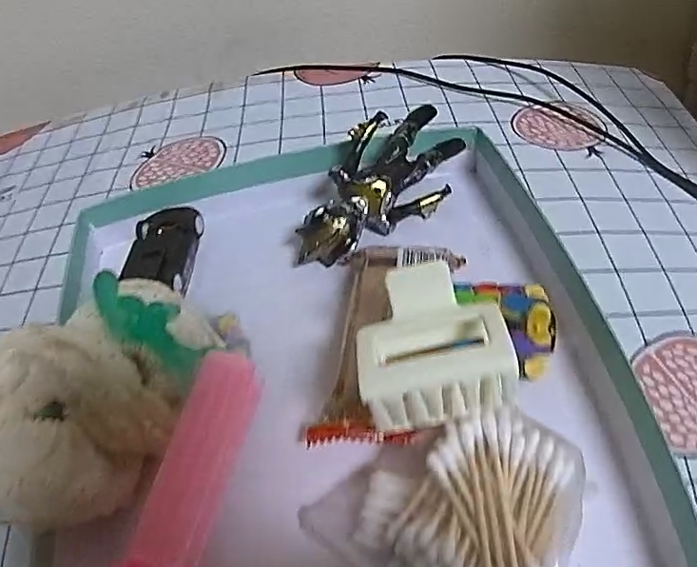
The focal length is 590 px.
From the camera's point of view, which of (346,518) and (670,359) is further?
(670,359)

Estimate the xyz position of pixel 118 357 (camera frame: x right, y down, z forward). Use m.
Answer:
(-0.087, 0.026, 0.208)

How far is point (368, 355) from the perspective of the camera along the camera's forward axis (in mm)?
191

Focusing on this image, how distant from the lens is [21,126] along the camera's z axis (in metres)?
0.547

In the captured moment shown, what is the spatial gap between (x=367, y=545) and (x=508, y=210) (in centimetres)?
18.8

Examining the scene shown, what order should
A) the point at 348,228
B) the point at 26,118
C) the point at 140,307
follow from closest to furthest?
the point at 140,307
the point at 348,228
the point at 26,118

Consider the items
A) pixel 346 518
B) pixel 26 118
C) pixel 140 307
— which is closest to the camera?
pixel 346 518

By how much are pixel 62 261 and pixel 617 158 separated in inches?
13.88

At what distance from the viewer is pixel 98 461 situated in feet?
0.631

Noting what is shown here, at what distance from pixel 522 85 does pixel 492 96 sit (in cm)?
3.4

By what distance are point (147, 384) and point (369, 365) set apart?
0.085m

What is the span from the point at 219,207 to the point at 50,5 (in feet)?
1.108

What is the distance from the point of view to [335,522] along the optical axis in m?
0.196

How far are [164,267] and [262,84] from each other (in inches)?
9.42

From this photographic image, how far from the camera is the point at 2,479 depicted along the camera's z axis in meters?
0.172

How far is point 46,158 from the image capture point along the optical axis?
425mm

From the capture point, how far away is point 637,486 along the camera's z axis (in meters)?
0.194

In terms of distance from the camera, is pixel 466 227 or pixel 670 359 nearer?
pixel 670 359

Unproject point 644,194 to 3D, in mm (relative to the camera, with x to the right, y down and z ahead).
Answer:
(178, -62, 322)

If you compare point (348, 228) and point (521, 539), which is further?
point (348, 228)

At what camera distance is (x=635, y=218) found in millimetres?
308

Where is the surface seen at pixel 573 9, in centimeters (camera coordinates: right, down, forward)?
(20.9, -26.6, 48.0)

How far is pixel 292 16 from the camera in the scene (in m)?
0.498
